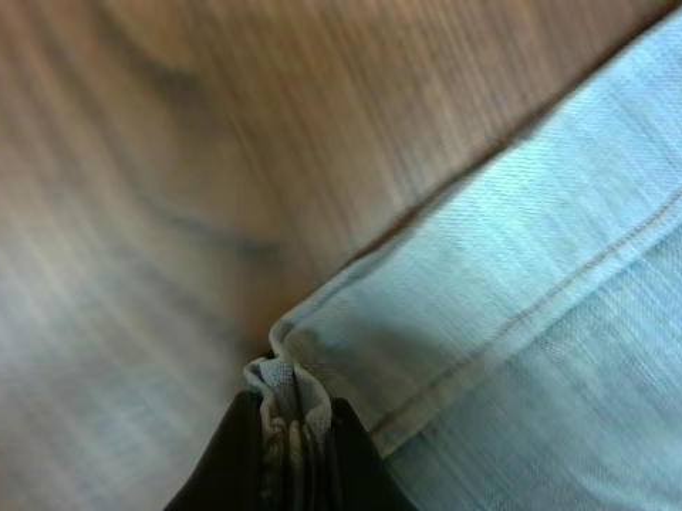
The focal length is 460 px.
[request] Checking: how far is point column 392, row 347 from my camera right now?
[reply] approximately 97 mm
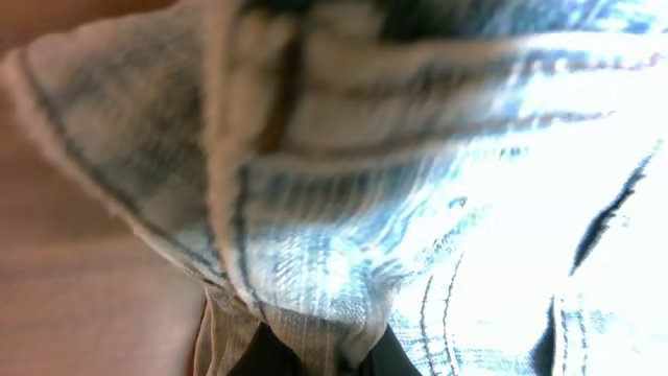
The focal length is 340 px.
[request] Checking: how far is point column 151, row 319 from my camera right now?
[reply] approximately 100 mm
